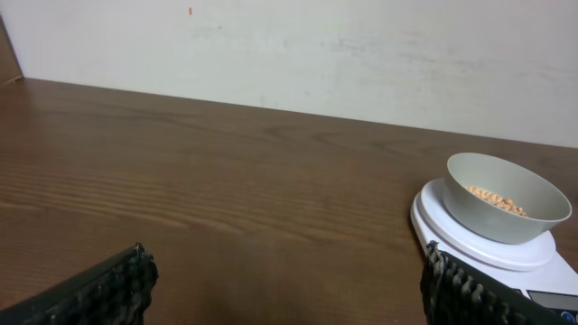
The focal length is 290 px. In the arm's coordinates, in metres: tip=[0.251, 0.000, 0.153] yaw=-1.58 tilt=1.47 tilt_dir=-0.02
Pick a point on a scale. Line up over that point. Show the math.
Scale: pixel (526, 265)
Where the gripper would land: below the picture
Offset right in the picture ≈ 0.250 m
Offset up in the picture ≈ 0.127 m
Picture right, in the arm's axes = (cos(yaw), sin(yaw)) = (cos(-1.58), sin(-1.58)) = (-0.009, -1.000)
Picture up, in the arm's axes = (-sin(yaw), cos(yaw)) = (1.000, -0.009)
Move = offset right × picture right + offset up × picture up = 0.250 × (-0.009, -1.000) + 0.127 × (1.000, -0.009) = (0.125, -0.251) m
Target = tip + move = (0.251, 0.000) + (0.125, -0.251) = (0.376, -0.251) m
Distance to move = √(0.125² + (-0.251)²) = 0.280 m
Lined up before the move (within 0.02 m)? 0.280 ≥ 0.02, so no
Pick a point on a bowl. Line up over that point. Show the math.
Bowl: pixel (484, 171)
Where the gripper would land: below the picture
Offset right in the picture ≈ 0.252 m
Offset up in the picture ≈ 0.238 m
Picture right, in the arm's axes = (cos(yaw), sin(yaw)) = (cos(-1.58), sin(-1.58)) = (-0.009, -1.000)
Picture up, in the arm's axes = (-sin(yaw), cos(yaw)) = (1.000, -0.009)
Move = offset right × picture right + offset up × picture up = 0.252 × (-0.009, -1.000) + 0.238 × (1.000, -0.009) = (0.236, -0.254) m
Target = tip + move = (0.251, 0.000) + (0.236, -0.254) = (0.487, -0.254) m
Distance to move = √(0.236² + (-0.254)²) = 0.347 m
Lined up before the move (within 0.02 m)? 0.347 ≥ 0.02, so no
